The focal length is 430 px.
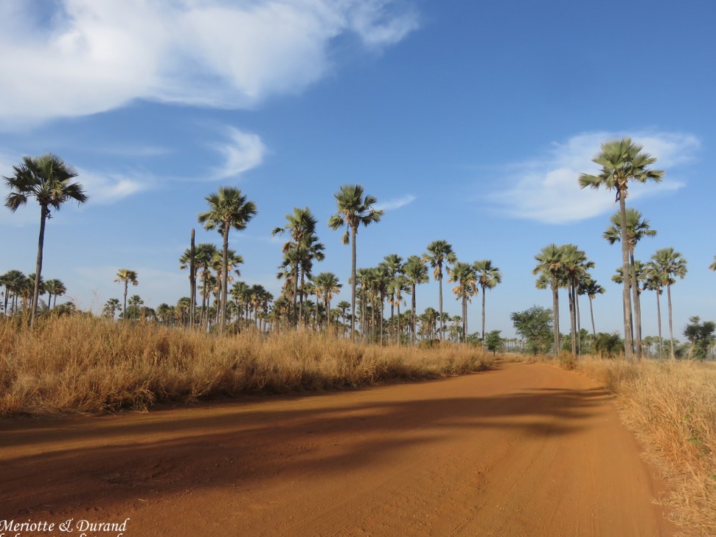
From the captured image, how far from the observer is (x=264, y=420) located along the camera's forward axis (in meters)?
7.47

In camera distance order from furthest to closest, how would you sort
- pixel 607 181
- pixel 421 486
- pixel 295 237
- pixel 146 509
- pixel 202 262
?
pixel 202 262, pixel 295 237, pixel 607 181, pixel 421 486, pixel 146 509

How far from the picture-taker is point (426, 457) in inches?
232

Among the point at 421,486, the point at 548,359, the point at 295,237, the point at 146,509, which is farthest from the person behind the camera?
the point at 548,359

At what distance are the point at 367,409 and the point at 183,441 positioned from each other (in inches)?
176

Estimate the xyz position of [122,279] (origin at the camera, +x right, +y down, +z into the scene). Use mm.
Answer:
(-32913, 1576, 60127)

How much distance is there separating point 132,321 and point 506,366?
31389 mm

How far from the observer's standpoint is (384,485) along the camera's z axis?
4731 mm

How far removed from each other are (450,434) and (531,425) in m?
2.19

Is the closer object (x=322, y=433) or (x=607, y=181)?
(x=322, y=433)

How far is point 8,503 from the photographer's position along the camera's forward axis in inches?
137

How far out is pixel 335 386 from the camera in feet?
43.2

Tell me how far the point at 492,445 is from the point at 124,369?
6.54m

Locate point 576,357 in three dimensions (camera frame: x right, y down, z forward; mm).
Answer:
(18111, 7434, 36302)

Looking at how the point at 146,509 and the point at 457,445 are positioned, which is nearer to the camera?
the point at 146,509

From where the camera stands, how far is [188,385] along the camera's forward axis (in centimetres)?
875

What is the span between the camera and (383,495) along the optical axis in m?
4.44

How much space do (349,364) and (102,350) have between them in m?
8.11

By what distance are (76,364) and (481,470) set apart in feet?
23.1

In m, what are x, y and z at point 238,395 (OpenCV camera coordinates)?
(-2.78, 2.97, 10.03)

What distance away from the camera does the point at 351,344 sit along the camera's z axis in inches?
638

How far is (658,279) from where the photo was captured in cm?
5189

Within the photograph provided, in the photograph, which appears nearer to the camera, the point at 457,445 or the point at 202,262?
the point at 457,445
